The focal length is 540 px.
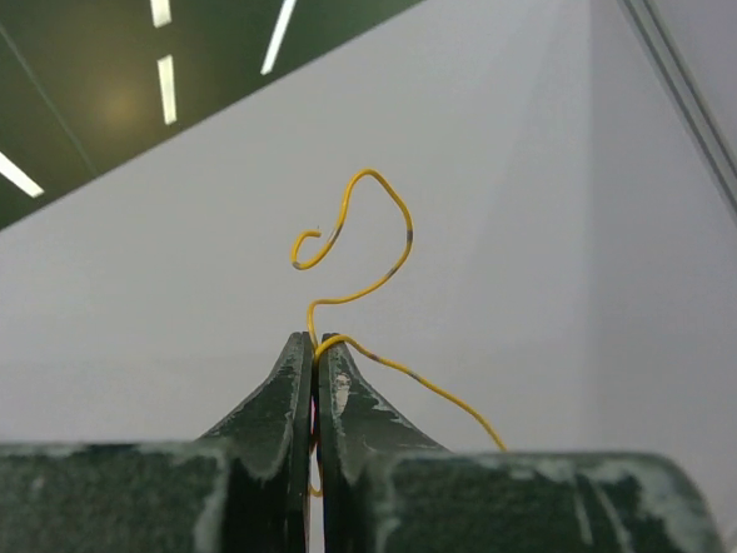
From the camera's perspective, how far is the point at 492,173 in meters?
0.790

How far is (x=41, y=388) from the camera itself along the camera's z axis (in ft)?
1.958

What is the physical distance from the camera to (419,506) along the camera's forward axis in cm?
3.2

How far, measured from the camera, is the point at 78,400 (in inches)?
23.95

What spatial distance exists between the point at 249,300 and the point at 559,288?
0.452 meters

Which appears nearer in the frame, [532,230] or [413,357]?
[413,357]

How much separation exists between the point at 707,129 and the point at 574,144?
228mm

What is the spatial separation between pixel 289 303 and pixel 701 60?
0.714 m

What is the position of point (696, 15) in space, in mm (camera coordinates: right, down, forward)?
(473, -379, 817)

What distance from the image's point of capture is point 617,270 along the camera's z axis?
847 mm

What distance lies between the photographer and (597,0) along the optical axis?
85.9 cm

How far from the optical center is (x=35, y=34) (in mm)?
769

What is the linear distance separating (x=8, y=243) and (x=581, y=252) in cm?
77.0

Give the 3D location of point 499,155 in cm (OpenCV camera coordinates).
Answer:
(18.7, -17.4, 79.5)

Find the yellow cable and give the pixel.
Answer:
(408, 230)

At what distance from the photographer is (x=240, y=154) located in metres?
0.682
